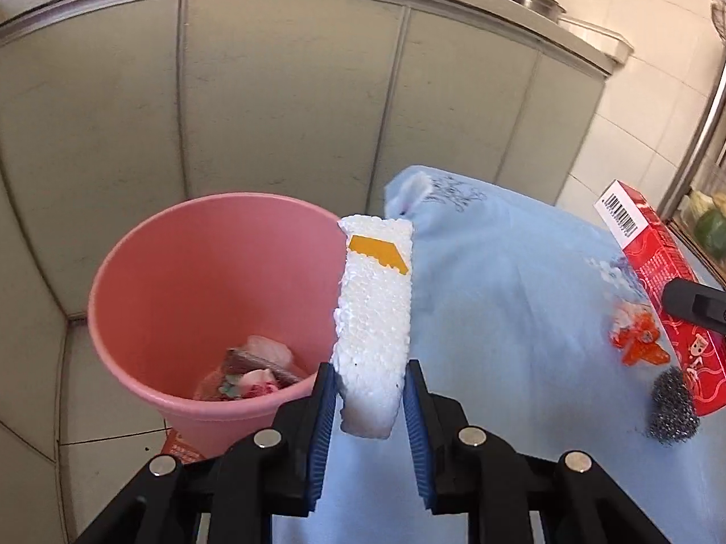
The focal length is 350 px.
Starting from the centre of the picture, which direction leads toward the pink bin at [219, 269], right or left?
Left
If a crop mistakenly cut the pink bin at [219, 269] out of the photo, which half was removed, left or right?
Left
